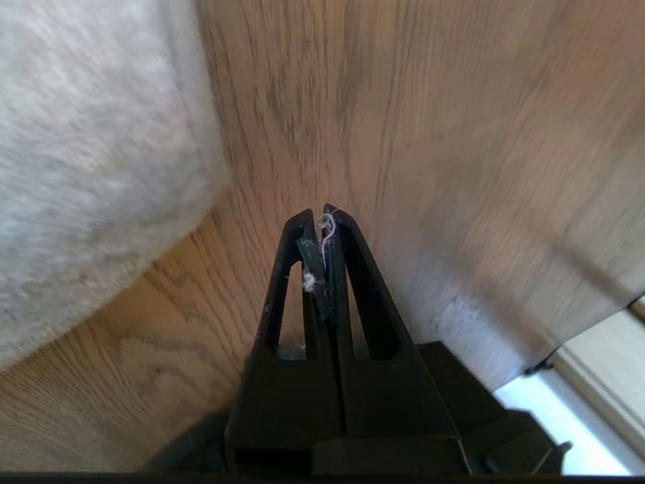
In this image, the depth of the spot at pixel (146, 357) is roughly 15.0 inches.
From where the picture was taken, the spot at pixel (13, 164) is about 6.7 inches away.
Along the camera's viewing axis, the spot at pixel (58, 130) is 6.7 inches out.
